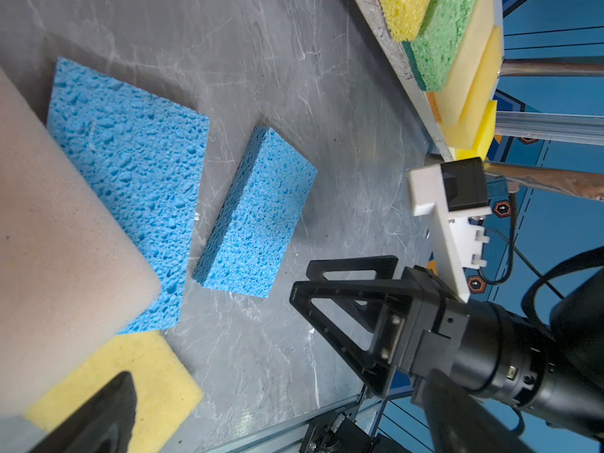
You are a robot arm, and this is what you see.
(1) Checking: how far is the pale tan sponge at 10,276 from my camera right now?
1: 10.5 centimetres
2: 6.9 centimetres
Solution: 1
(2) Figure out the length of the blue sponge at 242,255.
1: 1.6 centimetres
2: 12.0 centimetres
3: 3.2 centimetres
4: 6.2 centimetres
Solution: 2
